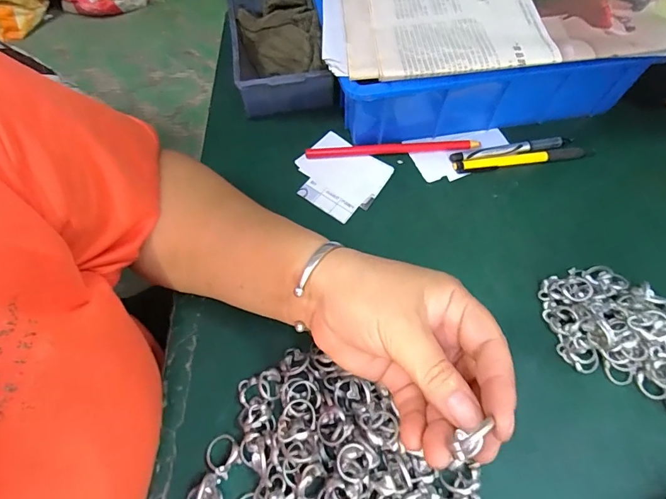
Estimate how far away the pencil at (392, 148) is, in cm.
39.0
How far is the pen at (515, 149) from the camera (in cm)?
38.8
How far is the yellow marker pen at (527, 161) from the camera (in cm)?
38.2
